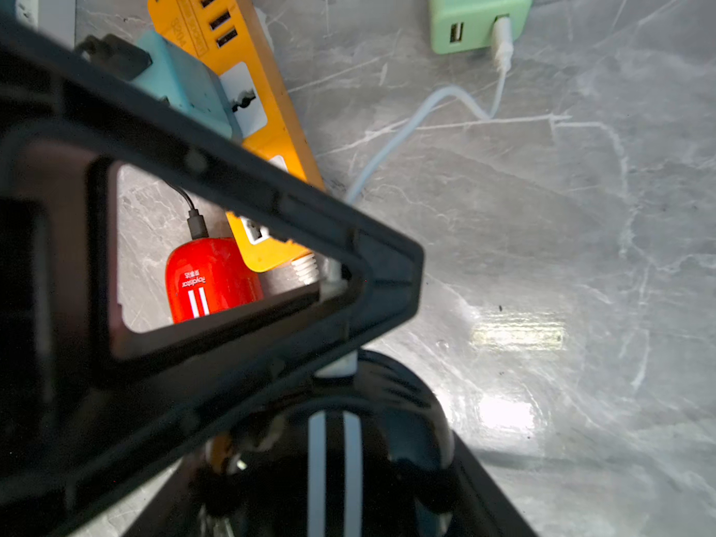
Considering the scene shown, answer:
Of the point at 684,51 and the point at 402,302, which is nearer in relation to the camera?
the point at 402,302

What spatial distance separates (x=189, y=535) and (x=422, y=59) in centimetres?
20.4

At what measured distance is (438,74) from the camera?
184 mm

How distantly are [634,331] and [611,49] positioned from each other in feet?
0.411

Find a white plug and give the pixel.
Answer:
[338, 367]

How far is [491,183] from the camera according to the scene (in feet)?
0.608

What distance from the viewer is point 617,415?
0.615 ft

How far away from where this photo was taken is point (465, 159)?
186 millimetres

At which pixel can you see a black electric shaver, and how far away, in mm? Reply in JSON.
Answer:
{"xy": [331, 463], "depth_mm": 64}

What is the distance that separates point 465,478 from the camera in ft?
0.266

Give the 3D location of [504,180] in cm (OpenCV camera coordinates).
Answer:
(7.4, -4.3, 18.4)

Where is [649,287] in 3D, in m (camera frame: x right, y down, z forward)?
(0.137, 0.008, 0.179)

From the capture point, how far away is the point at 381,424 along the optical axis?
0.223ft

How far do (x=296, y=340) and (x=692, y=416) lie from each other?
0.697ft

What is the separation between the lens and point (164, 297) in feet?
0.754

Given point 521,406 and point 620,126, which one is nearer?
point 620,126

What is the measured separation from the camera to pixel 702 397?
0.180m

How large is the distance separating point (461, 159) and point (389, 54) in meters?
0.066
